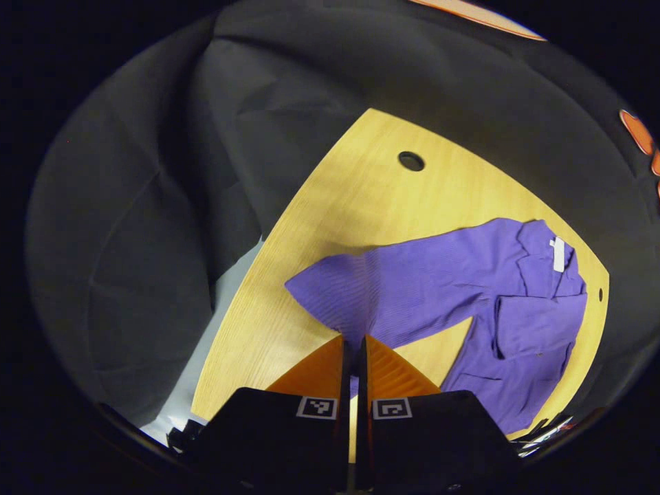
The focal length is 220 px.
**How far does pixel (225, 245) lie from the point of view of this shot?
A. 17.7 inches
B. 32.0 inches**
B

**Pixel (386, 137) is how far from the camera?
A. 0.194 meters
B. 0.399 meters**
B

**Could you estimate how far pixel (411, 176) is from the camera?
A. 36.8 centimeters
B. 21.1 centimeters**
A

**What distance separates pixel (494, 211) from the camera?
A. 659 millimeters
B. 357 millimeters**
B

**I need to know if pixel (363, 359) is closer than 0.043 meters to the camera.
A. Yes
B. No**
B

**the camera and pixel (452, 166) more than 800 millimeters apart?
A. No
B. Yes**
A

